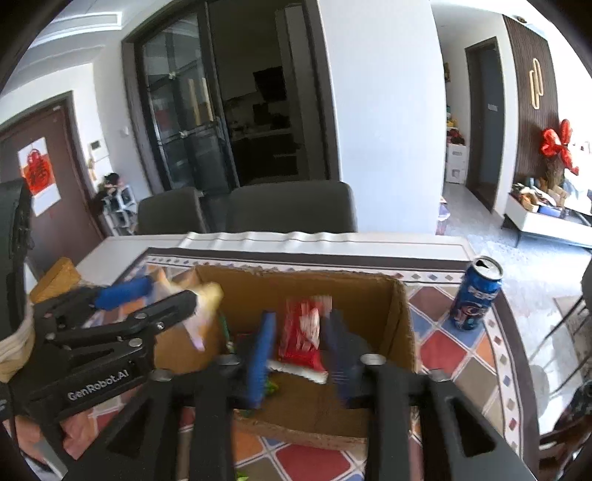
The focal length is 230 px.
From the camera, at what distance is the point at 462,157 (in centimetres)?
240.2

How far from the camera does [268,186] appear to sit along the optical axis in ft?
2.01

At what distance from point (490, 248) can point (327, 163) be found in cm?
158.8

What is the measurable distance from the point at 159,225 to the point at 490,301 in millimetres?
1036

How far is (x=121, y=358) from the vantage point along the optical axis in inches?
2.65

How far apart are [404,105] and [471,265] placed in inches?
40.72

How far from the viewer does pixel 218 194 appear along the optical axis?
163.4 centimetres

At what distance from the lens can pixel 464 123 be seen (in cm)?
220.2

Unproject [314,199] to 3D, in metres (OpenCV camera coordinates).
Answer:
(0.039, -0.145, 0.585)

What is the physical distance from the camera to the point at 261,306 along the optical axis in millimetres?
265

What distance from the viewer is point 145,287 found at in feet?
0.54

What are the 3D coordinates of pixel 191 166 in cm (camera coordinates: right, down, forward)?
(-83.9, -68.8, 154.0)

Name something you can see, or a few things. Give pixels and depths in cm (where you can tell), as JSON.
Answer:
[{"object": "pale bag", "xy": [207, 300]}, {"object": "red snack packet", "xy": [303, 335], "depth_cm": 10.5}, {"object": "can", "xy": [477, 298], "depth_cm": 24.0}, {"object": "open box", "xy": [401, 326], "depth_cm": 17.8}]

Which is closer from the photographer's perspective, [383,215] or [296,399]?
[296,399]

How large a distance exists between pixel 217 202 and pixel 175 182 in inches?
17.96

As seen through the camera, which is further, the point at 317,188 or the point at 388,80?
the point at 388,80

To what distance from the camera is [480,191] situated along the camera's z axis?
225.8 centimetres

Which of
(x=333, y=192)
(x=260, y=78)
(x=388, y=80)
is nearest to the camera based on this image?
(x=333, y=192)
